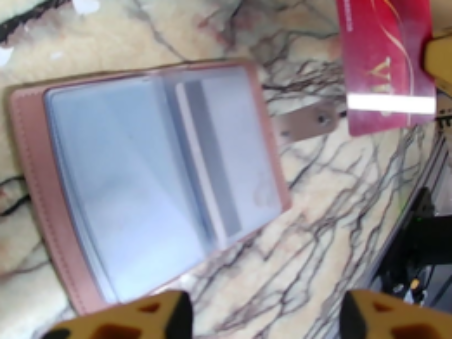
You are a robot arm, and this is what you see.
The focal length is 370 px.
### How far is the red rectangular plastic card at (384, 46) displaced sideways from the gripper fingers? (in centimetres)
6.7 cm right

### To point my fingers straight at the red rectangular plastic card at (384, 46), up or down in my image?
Up

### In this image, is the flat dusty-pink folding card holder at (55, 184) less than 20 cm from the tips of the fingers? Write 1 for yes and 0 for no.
1

